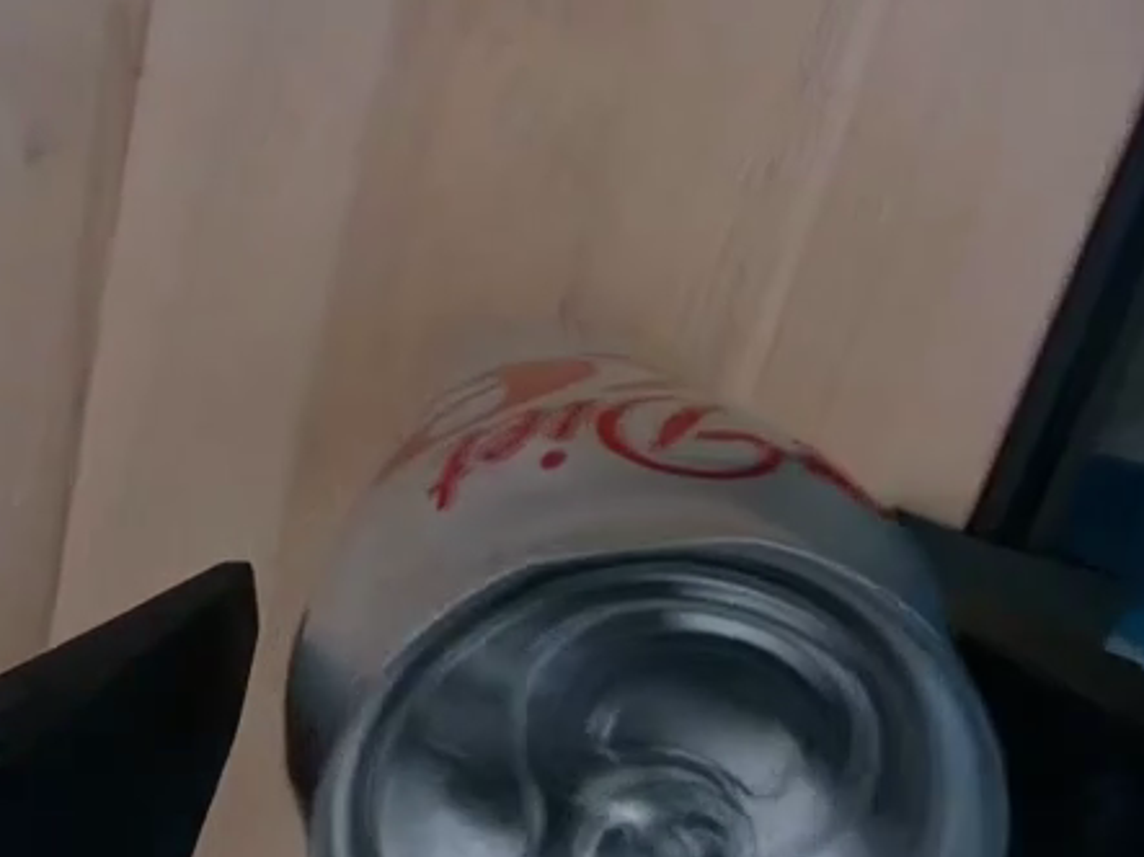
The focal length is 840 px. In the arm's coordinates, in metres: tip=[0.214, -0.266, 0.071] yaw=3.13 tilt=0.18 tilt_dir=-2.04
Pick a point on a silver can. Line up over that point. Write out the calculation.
Silver can: at (636, 716)
Spot straight below the gripper: (568, 608)
Offset right in the picture ≈ 0.000 m
Offset up in the picture ≈ 0.002 m
Picture right, in the arm's axes = (cos(yaw), sin(yaw)) = (cos(3.13), sin(3.13)) = (-1.000, 0.012)
Picture up, in the arm's axes = (-sin(yaw), cos(yaw)) = (-0.012, -1.000)
Move = offset right × picture right + offset up × picture up = 0.000 × (-1.000, 0.012) + 0.002 × (-0.012, -1.000) = (0.000, -0.002) m
New position = tip + move = (0.214, -0.266) + (0.000, -0.002) = (0.214, -0.268) m
Length of the move = √(0.000² + (-0.002)²) = 0.002 m
Already lined up (within 0.02 m)? 0.002 < 0.02, so yes
